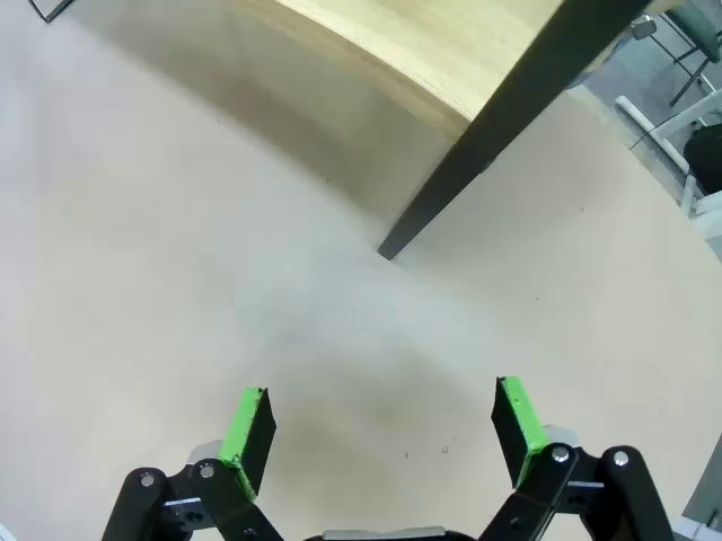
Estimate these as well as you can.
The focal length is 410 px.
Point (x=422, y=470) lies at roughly 24.7 cm from the camera.
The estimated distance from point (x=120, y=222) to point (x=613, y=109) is 151.2 cm.
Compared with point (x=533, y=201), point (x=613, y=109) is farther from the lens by 87.8 cm.
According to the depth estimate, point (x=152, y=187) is 24.9 cm from the camera.
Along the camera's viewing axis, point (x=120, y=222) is 24.4 cm out.
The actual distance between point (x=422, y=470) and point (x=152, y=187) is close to 26.5 cm.
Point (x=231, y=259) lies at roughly 25.0 cm from the camera.
